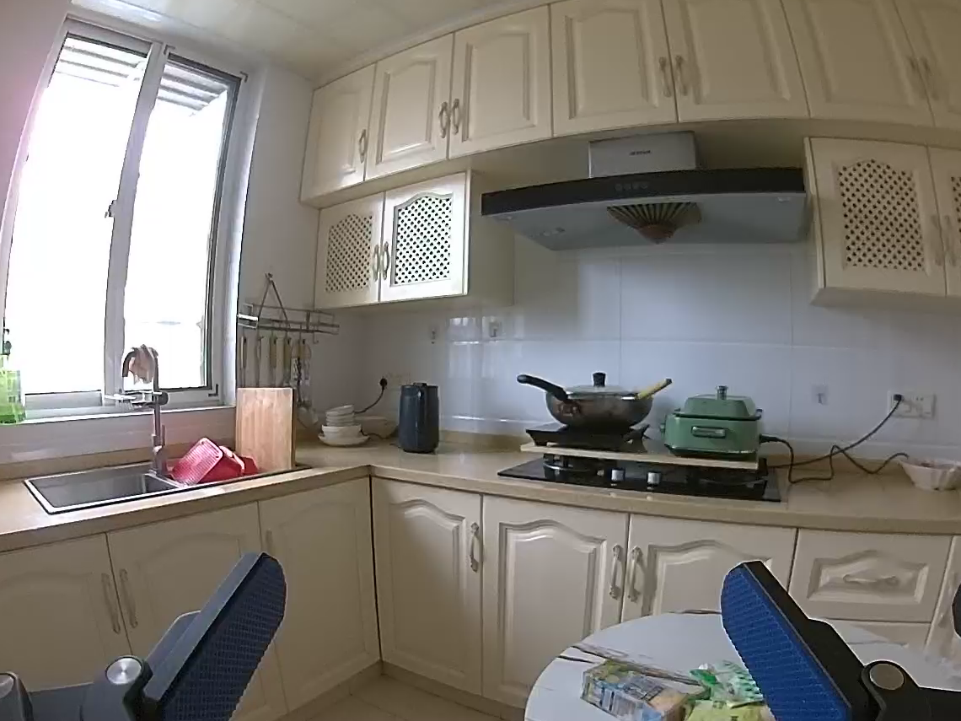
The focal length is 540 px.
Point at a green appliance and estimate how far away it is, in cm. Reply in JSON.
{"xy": [716, 426], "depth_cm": 132.3}
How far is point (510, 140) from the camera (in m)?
1.63
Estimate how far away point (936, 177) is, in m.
1.09
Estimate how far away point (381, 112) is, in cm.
188.1
